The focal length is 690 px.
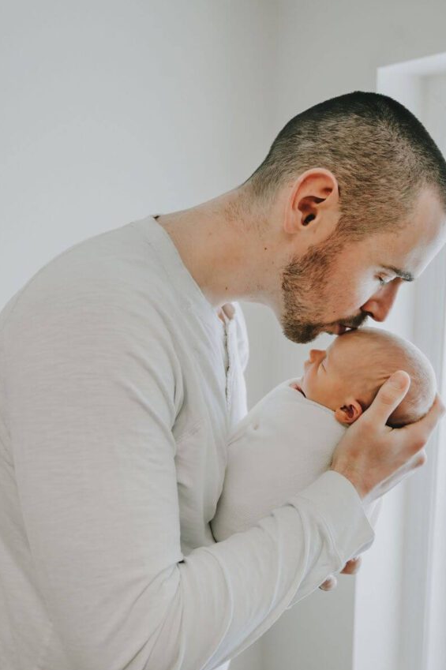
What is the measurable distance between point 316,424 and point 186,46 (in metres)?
1.14

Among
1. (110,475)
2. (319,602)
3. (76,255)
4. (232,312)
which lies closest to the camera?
(110,475)

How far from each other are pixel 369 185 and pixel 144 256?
31 centimetres

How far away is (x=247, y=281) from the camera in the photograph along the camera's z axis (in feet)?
3.28

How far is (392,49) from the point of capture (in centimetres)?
167

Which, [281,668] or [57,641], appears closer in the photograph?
[57,641]

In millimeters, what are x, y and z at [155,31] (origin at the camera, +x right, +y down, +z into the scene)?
(-168, -747, 1726)

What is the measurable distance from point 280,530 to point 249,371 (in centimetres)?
126

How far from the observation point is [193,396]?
0.86 metres

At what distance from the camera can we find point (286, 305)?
1012 mm

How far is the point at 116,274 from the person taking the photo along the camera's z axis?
0.79 m

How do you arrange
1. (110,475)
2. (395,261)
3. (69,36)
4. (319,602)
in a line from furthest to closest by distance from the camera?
1. (319,602)
2. (69,36)
3. (395,261)
4. (110,475)

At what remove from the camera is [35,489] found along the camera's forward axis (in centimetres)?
69

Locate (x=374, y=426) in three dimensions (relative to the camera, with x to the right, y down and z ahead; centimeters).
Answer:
(21, 13, 95)

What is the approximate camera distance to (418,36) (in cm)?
161

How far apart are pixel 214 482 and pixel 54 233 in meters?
0.86

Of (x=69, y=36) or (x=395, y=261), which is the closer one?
(x=395, y=261)

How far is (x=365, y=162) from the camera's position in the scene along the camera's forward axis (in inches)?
36.0

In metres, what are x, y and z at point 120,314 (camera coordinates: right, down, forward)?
(-0.11, -0.02, 0.75)

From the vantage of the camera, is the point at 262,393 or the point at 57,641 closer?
the point at 57,641

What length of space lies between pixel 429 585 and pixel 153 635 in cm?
140

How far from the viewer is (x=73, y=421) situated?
69 centimetres

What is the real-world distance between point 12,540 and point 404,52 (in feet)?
4.54
